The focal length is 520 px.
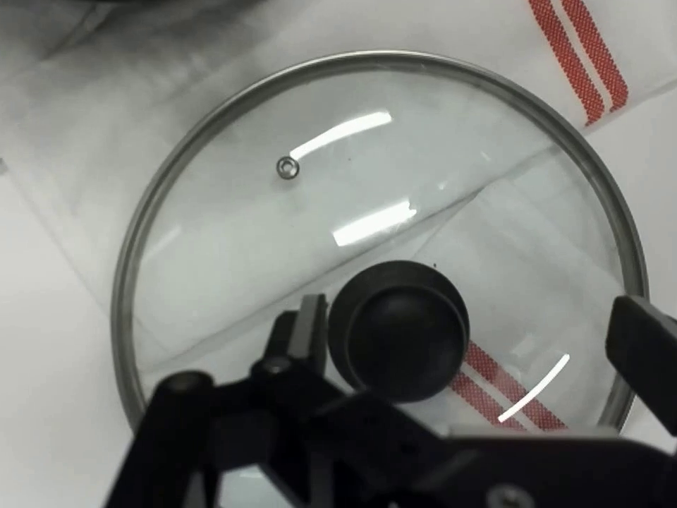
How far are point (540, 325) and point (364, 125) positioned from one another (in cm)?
13.2

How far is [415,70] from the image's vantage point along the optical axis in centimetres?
25.1

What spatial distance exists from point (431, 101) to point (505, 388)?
0.482 feet

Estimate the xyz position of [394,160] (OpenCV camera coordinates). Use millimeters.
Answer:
(28, -46, 252)

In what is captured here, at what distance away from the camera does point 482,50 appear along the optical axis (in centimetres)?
25.4

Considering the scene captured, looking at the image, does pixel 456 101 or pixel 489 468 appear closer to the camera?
pixel 489 468

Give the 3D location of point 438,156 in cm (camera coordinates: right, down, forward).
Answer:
(5.0, -4.8, 25.2)

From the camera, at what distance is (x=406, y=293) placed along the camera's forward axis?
194mm

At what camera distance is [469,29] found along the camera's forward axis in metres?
0.254

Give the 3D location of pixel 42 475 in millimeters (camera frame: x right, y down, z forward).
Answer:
(-145, 109, 263)

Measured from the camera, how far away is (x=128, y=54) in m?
0.250

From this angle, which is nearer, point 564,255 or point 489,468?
point 489,468

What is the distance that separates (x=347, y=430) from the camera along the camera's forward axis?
8.9cm

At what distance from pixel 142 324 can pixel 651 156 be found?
26.8 cm

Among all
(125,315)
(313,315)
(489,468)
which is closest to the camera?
(489,468)

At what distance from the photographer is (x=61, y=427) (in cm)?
26.1

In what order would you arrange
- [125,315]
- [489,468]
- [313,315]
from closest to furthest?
1. [489,468]
2. [313,315]
3. [125,315]

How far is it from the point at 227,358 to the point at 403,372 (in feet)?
0.331

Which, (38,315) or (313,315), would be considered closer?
(313,315)

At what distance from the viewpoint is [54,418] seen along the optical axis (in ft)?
0.856

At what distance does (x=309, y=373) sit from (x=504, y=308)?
6.50 inches

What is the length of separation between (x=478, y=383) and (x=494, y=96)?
143 mm

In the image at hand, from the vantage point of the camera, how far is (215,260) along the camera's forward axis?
25.3 cm
